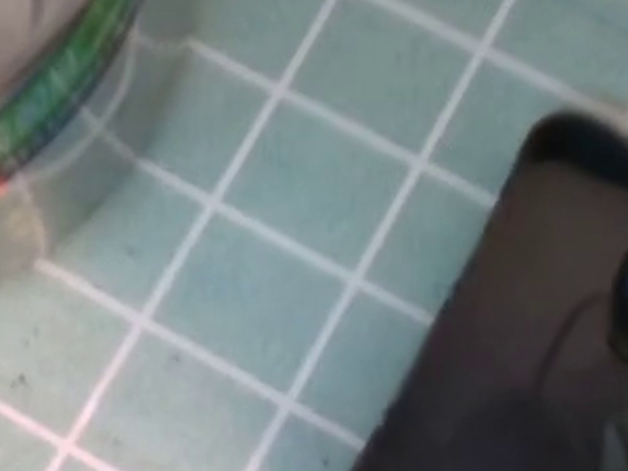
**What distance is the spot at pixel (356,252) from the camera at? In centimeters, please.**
I'd say 38.7 cm.

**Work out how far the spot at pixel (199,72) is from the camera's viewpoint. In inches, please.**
The spot at pixel (199,72) sits about 15.7 in away.

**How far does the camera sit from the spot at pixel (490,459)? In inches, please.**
Looks like 14.7 in.

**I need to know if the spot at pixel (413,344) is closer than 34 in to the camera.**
yes

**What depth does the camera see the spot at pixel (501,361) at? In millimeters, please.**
Approximately 380 mm.

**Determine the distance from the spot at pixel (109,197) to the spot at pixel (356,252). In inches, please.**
Somewhere around 3.0 in.

